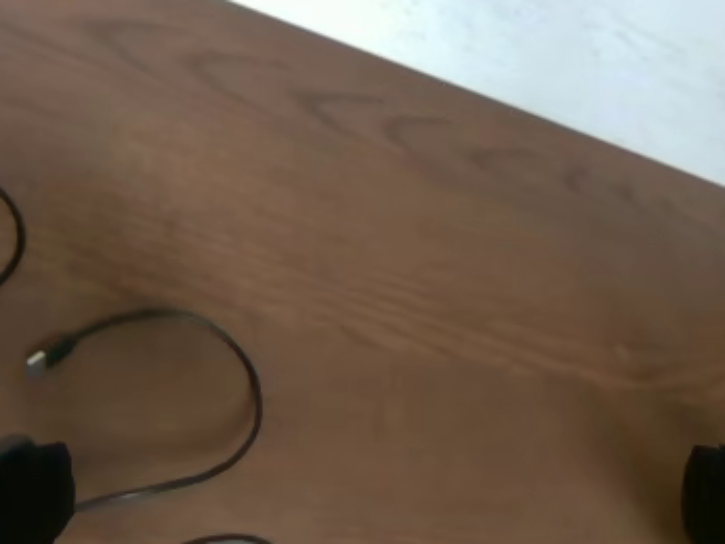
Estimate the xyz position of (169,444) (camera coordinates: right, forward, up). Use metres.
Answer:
(-0.126, 0.456, -0.112)

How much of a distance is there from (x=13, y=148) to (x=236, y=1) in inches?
11.20

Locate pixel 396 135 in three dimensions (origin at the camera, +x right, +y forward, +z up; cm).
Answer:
(3.5, 69.6, 14.1)

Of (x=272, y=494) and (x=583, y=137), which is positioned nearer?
(x=272, y=494)

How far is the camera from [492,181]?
72.9cm

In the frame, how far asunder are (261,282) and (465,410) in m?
0.199

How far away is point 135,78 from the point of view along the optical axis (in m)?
0.583

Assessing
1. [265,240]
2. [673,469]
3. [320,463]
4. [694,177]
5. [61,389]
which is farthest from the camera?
[694,177]

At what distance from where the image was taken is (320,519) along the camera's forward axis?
47.7 cm

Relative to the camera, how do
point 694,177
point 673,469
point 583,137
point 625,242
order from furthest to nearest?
point 694,177 > point 583,137 > point 625,242 > point 673,469

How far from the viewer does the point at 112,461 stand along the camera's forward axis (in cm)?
43.6

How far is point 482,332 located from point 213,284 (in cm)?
24.7

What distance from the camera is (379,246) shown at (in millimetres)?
616

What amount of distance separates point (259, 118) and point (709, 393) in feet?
1.802

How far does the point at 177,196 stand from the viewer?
0.546 meters

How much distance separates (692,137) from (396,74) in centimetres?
41.4

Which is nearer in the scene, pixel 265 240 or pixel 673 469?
pixel 265 240

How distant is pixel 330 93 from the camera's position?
68.1 centimetres

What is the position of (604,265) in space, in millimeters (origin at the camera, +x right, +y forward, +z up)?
(268, 748, 7)

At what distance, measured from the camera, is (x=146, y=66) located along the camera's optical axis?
594 millimetres

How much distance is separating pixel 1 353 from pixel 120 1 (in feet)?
1.142

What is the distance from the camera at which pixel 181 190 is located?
55.1 centimetres

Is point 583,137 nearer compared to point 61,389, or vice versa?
point 61,389
